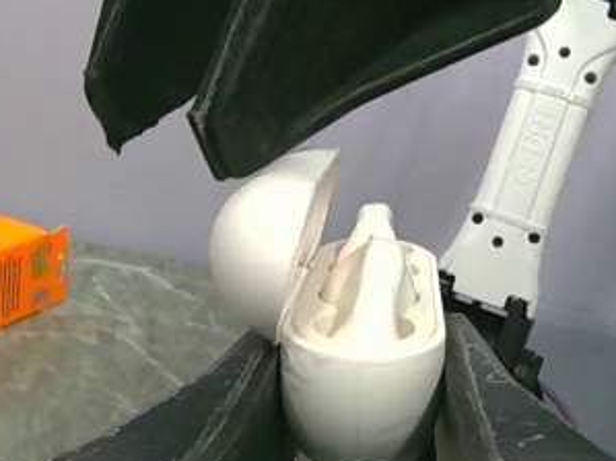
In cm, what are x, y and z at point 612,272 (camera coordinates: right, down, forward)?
(31.3, 4.3, 79.9)

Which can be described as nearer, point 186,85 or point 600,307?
point 186,85

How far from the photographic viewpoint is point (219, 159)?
0.13 meters

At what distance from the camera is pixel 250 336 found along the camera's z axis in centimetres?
12.6

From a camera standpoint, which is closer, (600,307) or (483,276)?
(483,276)

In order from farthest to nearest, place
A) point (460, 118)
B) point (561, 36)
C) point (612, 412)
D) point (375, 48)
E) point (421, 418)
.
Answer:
point (460, 118) → point (612, 412) → point (561, 36) → point (375, 48) → point (421, 418)

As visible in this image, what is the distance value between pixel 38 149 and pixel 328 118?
2.335 feet

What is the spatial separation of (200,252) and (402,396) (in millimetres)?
729

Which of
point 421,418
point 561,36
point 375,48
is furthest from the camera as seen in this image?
point 561,36

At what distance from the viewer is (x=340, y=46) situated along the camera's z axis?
5.51 inches

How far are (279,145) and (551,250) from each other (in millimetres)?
707

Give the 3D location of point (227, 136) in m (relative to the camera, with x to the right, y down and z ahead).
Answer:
(-0.012, -0.015, 0.128)

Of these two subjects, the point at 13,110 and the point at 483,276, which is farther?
the point at 13,110

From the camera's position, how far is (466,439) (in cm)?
8.8

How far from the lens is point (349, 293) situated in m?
0.12

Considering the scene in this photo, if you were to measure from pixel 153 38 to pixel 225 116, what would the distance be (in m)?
0.04

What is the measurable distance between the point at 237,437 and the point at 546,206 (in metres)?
0.41

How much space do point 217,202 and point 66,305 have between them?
18.6cm

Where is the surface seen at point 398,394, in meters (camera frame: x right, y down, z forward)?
(0.012, 0.022, 0.108)

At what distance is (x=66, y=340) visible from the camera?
64.0cm

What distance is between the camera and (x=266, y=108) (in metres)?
0.13

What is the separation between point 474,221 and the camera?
483 mm

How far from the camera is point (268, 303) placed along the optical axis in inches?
4.38
